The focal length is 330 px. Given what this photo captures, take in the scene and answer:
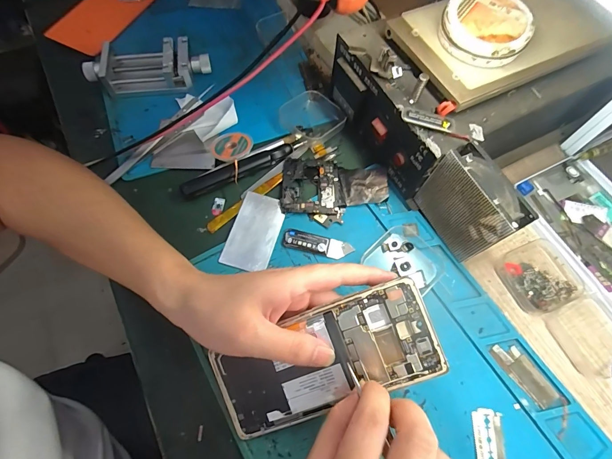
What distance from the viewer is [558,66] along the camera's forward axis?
0.996 feet

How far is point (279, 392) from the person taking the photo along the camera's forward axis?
244mm

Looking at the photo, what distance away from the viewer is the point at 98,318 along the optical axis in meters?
1.03

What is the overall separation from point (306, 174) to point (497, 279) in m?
0.22

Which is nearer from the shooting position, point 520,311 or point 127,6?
point 520,311

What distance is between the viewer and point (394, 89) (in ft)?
0.97

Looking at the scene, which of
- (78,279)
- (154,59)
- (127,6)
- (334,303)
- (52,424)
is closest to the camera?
(334,303)

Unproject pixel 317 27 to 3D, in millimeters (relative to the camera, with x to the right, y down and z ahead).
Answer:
(15, -261, 423)

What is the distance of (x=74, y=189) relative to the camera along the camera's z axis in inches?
10.46

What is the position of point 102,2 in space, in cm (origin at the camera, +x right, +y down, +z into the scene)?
(-27.5, -30.8, 44.3)

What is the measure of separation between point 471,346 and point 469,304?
0.120 ft

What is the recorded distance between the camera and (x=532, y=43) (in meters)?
0.29

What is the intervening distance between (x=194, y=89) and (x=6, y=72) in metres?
0.67

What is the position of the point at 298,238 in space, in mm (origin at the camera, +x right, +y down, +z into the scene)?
(-8, 8, 320)

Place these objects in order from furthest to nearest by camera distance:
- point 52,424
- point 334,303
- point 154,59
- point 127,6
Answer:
point 127,6, point 154,59, point 52,424, point 334,303

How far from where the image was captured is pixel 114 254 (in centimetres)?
25.7

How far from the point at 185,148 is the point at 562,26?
391mm

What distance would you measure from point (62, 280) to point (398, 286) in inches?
45.66

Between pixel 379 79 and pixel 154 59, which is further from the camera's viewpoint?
pixel 154 59

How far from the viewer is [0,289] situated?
1005 mm

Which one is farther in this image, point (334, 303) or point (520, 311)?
point (520, 311)

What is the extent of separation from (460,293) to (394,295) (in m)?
0.11

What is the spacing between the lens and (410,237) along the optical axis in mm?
325
